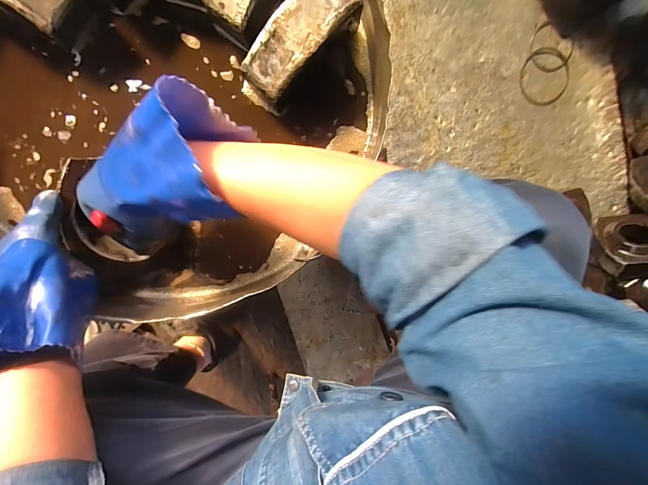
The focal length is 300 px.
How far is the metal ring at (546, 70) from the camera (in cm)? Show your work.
Opposite edges: (544, 46), (544, 106)
Real span ≈ 16.2 cm
Apparent span = 106 - 46 = 60 px
Distance from the camera = focal length × real span / apparent span = 300 × 16.2 / 60 = 81.0 cm
